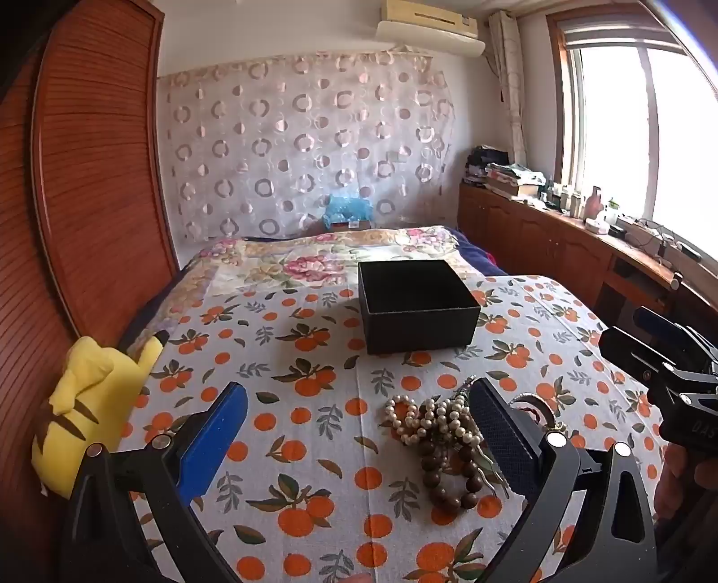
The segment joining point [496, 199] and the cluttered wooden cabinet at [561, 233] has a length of 646 mm.
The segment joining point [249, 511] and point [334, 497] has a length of 68 mm.
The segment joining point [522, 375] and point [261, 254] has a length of 1286 mm.
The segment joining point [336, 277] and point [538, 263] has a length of 1221 mm.
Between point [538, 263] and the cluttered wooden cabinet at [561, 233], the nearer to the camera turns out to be the cluttered wooden cabinet at [561, 233].
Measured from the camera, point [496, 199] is 1687 mm away.
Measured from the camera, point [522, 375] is 265 mm away.
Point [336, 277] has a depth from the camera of 1080 mm.
